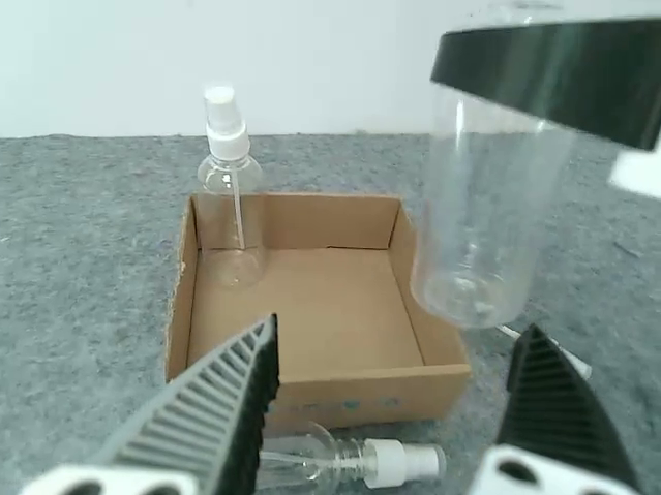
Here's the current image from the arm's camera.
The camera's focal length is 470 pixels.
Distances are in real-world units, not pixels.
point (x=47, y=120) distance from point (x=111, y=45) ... 9.8cm
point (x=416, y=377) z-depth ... 23.8cm
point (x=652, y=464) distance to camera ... 28.1cm
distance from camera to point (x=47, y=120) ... 44.1cm
